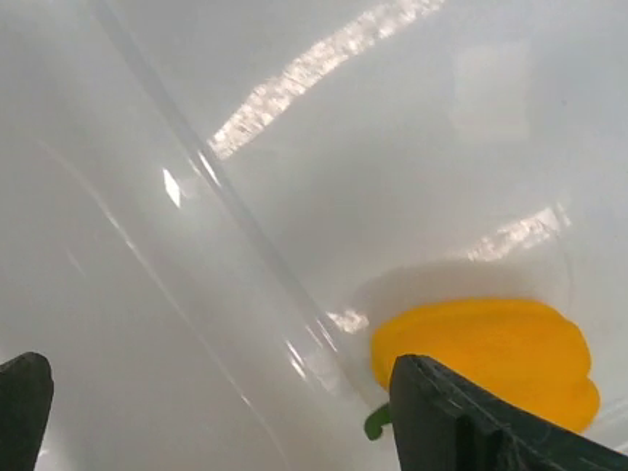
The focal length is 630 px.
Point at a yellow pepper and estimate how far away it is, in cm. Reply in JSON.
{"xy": [508, 342], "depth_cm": 24.5}
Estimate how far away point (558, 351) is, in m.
0.24
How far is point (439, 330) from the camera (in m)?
0.26
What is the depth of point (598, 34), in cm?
25.1
